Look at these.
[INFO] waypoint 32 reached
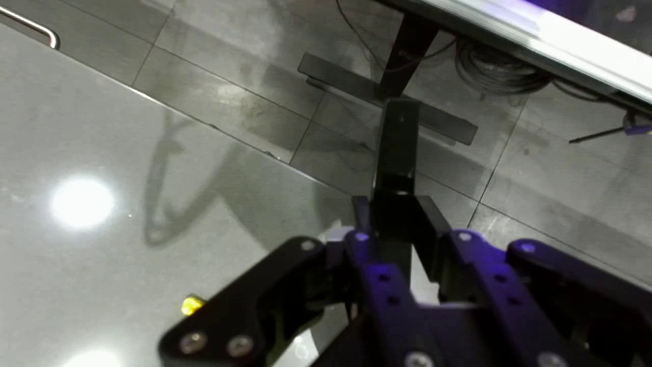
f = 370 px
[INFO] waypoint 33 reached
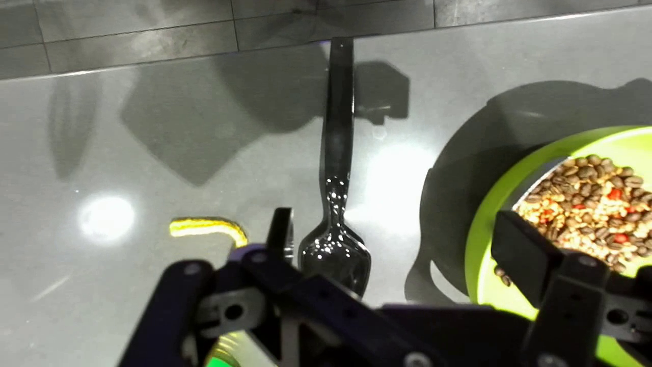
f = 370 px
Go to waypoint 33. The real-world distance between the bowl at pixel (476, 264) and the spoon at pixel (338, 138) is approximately 0.137 metres.
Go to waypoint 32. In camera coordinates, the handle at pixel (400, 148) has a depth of 0.160 metres.
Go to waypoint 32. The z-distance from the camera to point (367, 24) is 1.270 metres.
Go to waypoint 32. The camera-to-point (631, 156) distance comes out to 1.197 metres.
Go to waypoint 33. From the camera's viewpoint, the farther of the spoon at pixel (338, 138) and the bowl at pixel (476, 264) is the spoon.
